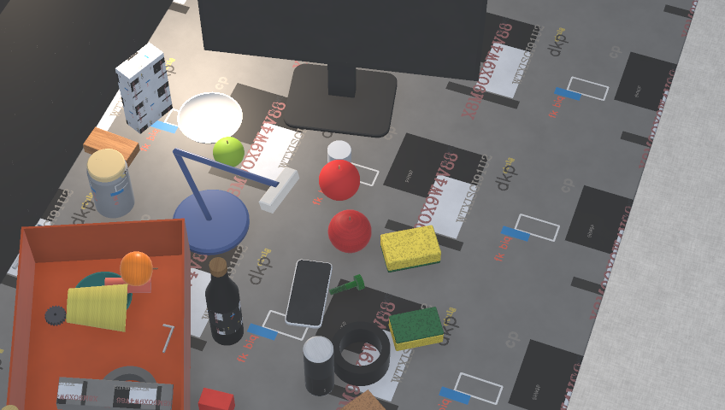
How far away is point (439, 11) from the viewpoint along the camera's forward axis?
2.672m

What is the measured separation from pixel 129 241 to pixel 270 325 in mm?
312

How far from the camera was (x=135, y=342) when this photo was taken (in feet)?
8.560

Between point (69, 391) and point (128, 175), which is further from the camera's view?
point (128, 175)

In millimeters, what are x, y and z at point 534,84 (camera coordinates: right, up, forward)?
(361, 254, 2972)

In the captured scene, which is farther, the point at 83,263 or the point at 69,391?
the point at 83,263

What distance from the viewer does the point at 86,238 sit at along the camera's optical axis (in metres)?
2.653

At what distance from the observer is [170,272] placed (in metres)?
2.698

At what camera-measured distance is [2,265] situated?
123.11 inches

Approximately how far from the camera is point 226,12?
2.761 m

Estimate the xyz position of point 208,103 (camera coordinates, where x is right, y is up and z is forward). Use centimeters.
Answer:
(-31.8, 20.9, 292.2)

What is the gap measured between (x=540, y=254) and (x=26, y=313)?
97.4 centimetres

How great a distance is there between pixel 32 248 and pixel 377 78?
2.614ft

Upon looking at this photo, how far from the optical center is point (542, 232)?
275.7cm

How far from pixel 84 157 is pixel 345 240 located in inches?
22.98

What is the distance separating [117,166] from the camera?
267.7cm

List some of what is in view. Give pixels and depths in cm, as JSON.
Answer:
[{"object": "bottle", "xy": [223, 305], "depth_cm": 249.5}, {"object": "cylinder", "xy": [338, 151], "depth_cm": 282.2}]
